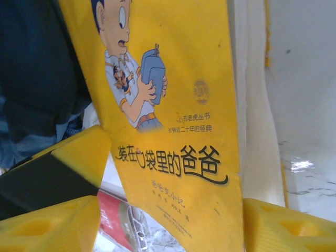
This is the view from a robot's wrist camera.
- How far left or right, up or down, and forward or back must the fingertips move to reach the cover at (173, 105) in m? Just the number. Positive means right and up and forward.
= 0.002, 0.039, 0.027
